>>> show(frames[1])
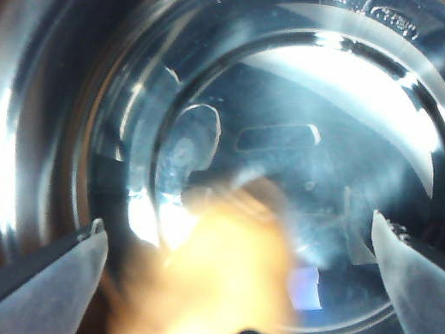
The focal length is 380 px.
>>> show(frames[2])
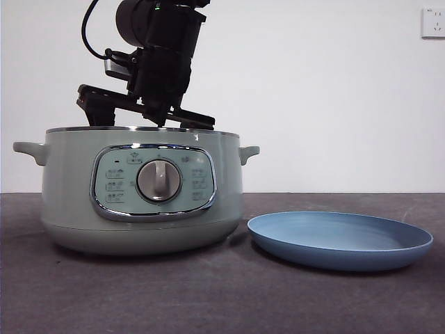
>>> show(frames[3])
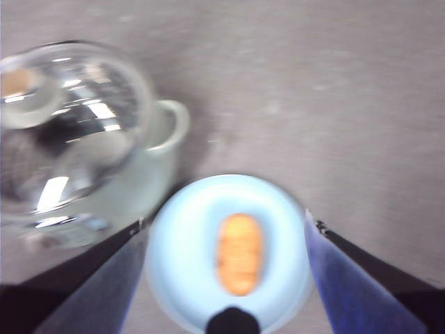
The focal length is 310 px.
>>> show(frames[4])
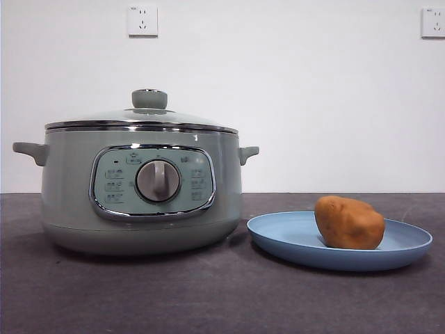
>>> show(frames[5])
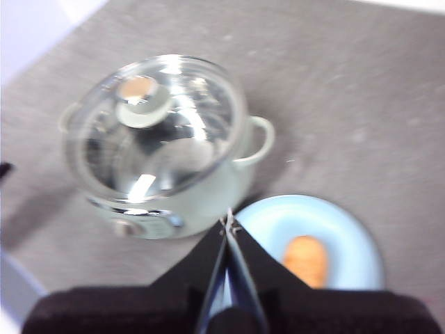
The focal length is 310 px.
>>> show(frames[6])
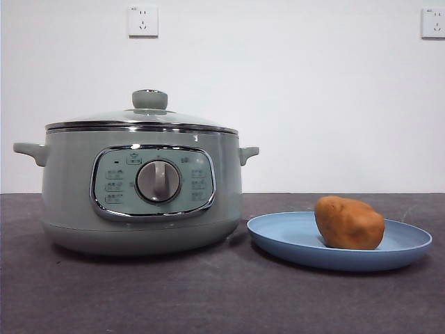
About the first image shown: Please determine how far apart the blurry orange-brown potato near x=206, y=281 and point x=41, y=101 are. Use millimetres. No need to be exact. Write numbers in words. Ninety-five millimetres
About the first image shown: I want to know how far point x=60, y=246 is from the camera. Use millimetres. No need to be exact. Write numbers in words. One hundred three millimetres
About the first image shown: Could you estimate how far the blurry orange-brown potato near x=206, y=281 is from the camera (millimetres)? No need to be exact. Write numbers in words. One hundred sixty-four millimetres
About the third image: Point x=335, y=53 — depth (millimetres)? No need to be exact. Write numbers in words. Five hundred forty-nine millimetres
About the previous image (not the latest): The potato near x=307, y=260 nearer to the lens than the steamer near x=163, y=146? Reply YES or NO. YES
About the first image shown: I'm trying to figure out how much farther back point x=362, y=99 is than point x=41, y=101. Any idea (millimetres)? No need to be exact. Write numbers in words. Forty-six millimetres
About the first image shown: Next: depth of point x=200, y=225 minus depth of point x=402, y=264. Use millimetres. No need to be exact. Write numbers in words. Seventy-seven millimetres
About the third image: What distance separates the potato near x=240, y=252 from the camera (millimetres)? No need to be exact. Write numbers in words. Three hundred forty-seven millimetres
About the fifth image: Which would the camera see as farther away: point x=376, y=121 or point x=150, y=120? Point x=376, y=121
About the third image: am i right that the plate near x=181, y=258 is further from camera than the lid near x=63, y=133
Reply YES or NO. NO
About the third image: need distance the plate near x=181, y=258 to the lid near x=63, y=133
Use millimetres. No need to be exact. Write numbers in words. Two hundred fifty-eight millimetres
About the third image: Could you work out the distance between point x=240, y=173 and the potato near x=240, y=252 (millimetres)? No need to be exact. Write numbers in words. One hundred thirty-nine millimetres
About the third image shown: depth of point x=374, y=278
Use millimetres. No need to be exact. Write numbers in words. Eighty-four millimetres
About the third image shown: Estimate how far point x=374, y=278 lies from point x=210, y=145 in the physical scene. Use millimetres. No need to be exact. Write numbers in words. Four hundred nine millimetres
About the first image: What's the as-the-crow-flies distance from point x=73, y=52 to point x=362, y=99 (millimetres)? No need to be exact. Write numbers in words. One hundred thirty millimetres
